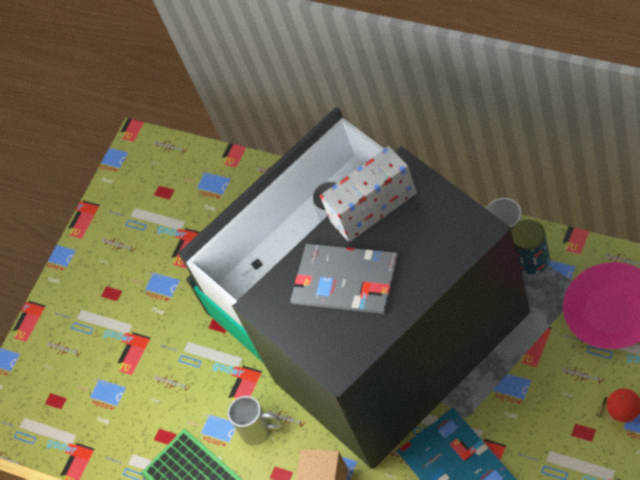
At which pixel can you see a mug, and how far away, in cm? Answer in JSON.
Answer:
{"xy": [251, 420], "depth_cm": 343.7}

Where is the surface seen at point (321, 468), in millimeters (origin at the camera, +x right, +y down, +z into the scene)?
(3, 452, 3250)

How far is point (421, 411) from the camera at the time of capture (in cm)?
332.6

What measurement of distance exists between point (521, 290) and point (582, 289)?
15.9cm

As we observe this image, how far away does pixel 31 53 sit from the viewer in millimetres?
4999

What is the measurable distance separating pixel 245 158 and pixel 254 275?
0.463 meters

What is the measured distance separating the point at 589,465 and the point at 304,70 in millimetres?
1241

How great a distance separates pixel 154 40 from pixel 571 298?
1959 mm

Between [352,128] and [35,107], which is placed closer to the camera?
[352,128]

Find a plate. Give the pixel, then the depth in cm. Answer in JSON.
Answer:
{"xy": [605, 305], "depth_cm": 339.1}

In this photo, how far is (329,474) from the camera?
3240 mm

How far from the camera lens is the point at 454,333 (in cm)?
322.7

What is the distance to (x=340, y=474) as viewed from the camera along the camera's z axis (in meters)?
3.276

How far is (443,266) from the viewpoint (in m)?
3.129

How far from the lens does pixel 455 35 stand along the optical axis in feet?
11.663

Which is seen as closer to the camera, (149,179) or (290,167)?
(290,167)

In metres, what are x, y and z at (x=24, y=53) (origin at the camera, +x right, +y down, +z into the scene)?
(-0.900, -0.568, 5.005)

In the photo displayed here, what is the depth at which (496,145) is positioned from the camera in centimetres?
387.3

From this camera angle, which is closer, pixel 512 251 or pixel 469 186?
pixel 512 251
